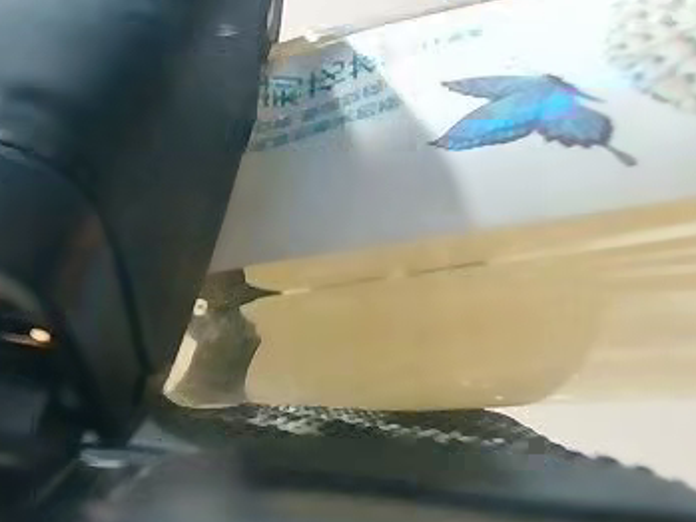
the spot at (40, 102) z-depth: 0.052 m
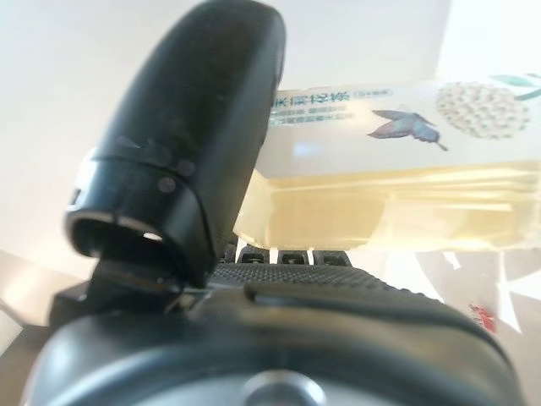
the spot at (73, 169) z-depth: 0.312 m
